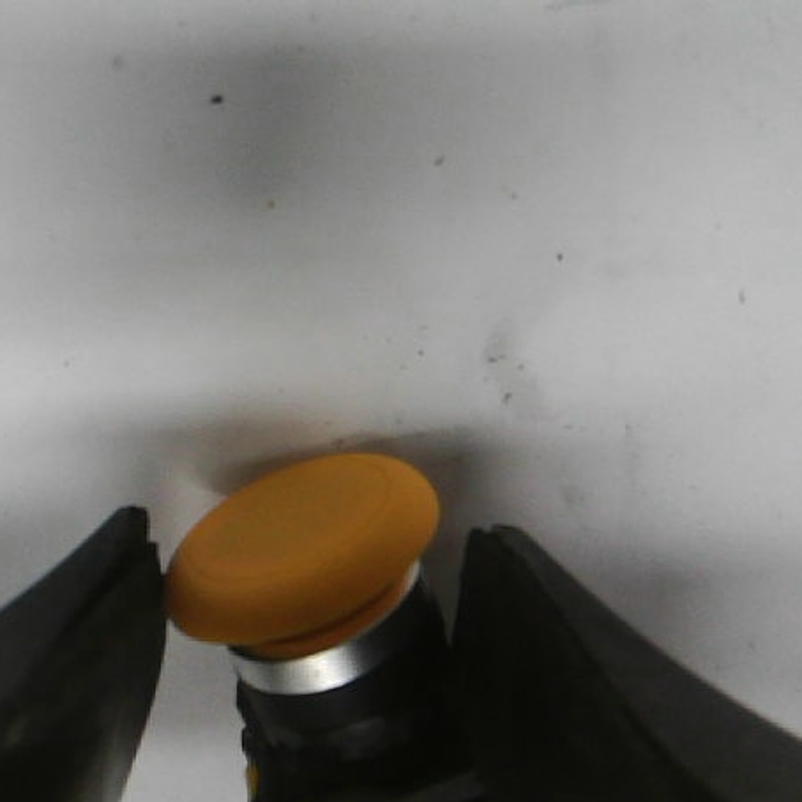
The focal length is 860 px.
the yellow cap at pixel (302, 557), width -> 0.039 m
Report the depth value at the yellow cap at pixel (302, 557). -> 0.111 m
